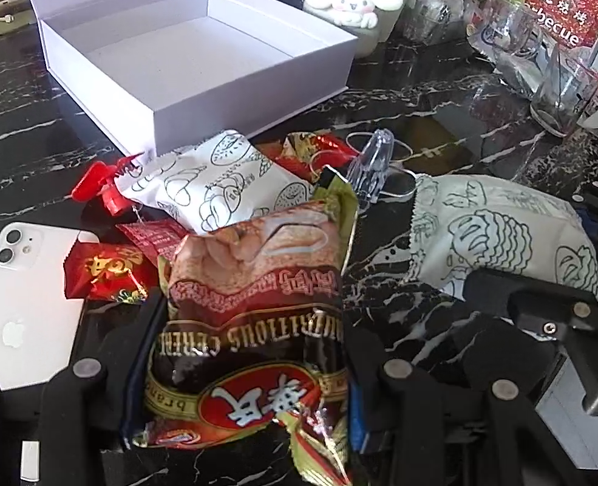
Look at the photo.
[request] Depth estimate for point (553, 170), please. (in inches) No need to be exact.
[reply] It's roughly 14 inches from the lens.
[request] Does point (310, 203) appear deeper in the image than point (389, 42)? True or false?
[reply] False.
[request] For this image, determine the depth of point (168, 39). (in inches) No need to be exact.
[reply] It's 14 inches away.
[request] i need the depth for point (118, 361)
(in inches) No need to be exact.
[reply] Its depth is about 3 inches.
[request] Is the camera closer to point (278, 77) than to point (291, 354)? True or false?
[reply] False.
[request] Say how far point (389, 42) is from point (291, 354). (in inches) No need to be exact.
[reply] roughly 20 inches
